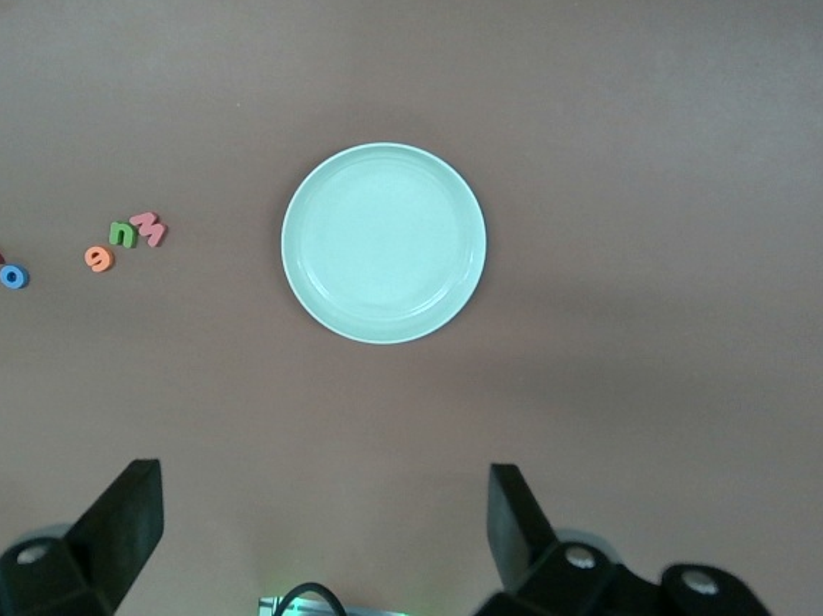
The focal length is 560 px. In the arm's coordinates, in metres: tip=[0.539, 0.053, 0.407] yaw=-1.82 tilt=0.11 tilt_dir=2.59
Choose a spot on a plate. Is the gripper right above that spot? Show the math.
Plate: pixel (384, 224)
Going straight down, the gripper lands at: (364, 245)
Offset right in the image ≈ 0.019 m
Offset up in the image ≈ 0.021 m
Image right, in the arm's axes = (cos(yaw), sin(yaw)) = (cos(-1.82), sin(-1.82)) = (-0.247, -0.969)
Image up, in the arm's axes = (-sin(yaw), cos(yaw)) = (0.969, -0.247)
Move = offset right × image right + offset up × image up = 0.019 × (-0.247, -0.969) + 0.021 × (0.969, -0.247) = (0.016, -0.024) m
Target = tip + move = (0.539, 0.053) + (0.016, -0.024) = (0.555, 0.029) m
Length of the move = √(0.016² + (-0.024)²) = 0.029 m
Lined up (within 0.02 m)? 0.029 ≥ 0.02, so no
